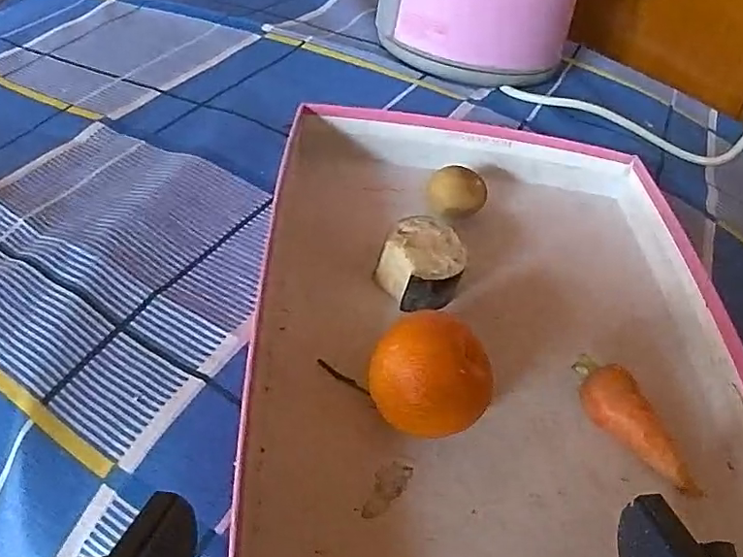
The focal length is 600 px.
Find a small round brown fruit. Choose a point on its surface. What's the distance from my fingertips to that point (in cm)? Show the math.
Where the fingertips would meet: pixel (404, 487), depth ≈ 13.1 cm
Small round brown fruit: pixel (456, 191), depth ≈ 26.5 cm
Forward = object depth - fingertip depth = 26.5 - 13.1 = 13.4 cm
Right of the fingertips ≈ 2.3 cm
Down from the fingertips ≈ -9.8 cm
Straight-line distance = √(forward² + right² + down²) = √(13.4² + 2.3² + (-9.8)²) = 16.8 cm
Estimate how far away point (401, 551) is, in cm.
17.1
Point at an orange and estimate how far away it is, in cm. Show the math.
Location: (429, 372)
Edges: (400, 318), (457, 432)
Apparent size = √((457 - 400)² + (432 - 318)²) = 127 px
Physical size ≈ 3.9 cm
Depth = focal length · physical size / apparent size = 600 · 3.9 / 127 = 18.4 cm
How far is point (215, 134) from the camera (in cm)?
30.3
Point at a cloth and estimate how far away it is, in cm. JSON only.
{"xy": [3, 236], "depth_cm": 22.6}
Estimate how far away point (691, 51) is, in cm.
46.8
